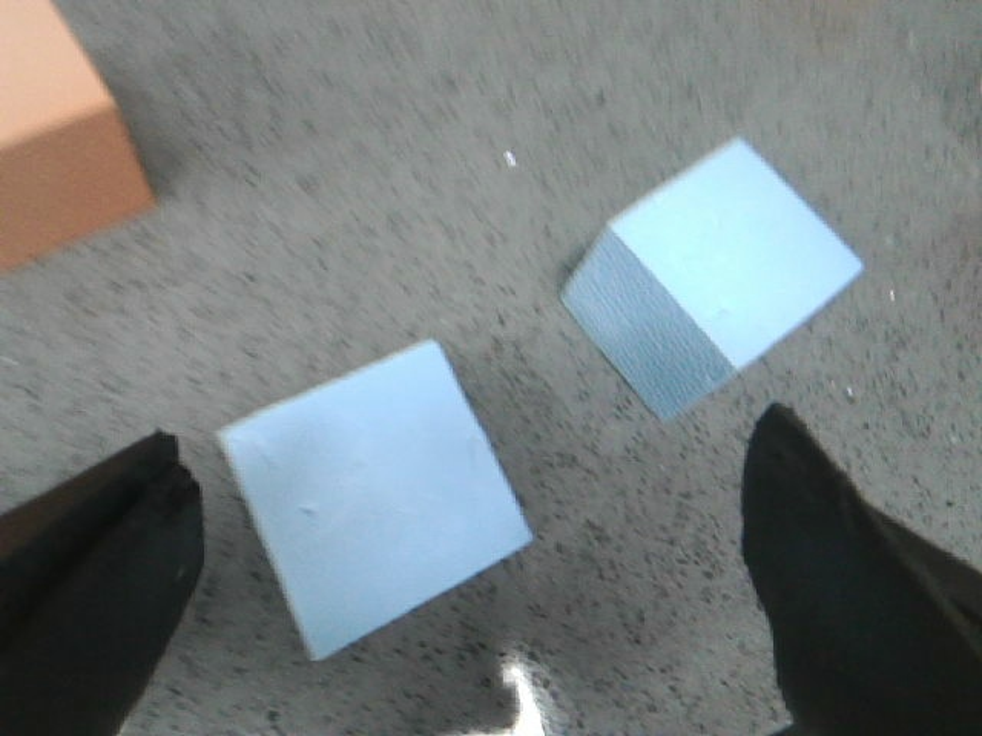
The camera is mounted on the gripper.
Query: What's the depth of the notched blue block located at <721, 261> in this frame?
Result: ~226 mm
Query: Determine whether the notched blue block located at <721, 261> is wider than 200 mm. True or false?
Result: false
